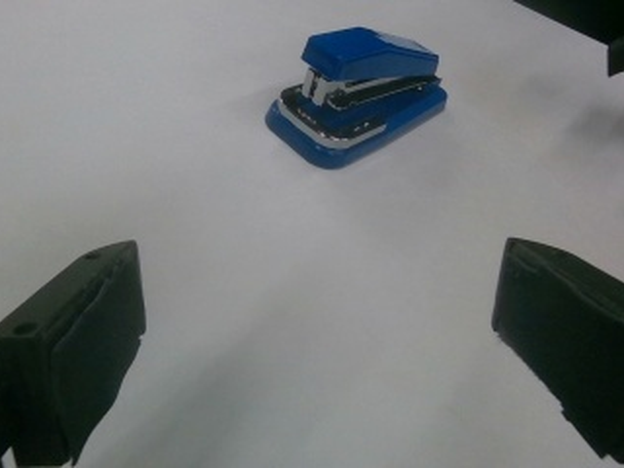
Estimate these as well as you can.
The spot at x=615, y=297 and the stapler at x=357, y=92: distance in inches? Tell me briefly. 7.5 inches
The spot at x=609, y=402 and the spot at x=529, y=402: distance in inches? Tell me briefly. 4.5 inches
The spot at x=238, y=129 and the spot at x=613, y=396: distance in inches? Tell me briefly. 8.1 inches
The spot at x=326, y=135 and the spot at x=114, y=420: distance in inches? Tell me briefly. 6.4 inches
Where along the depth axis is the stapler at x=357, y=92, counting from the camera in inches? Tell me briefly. Depth: 9.4 inches.
